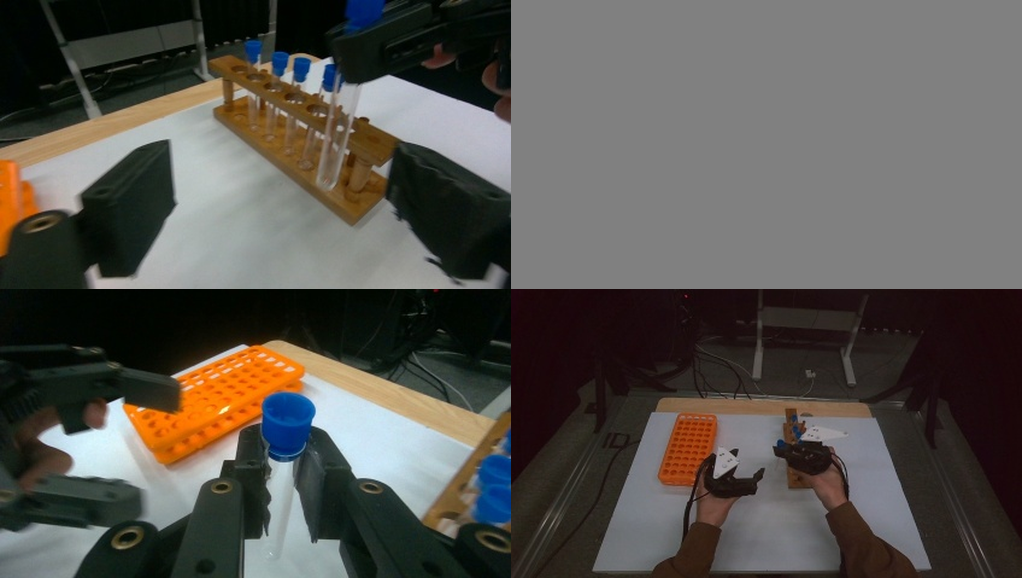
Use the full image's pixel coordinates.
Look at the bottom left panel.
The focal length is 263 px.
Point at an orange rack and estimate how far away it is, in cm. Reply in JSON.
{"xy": [229, 402], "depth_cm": 33.6}
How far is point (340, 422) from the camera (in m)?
0.356
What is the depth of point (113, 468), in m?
0.340
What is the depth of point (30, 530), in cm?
28.4
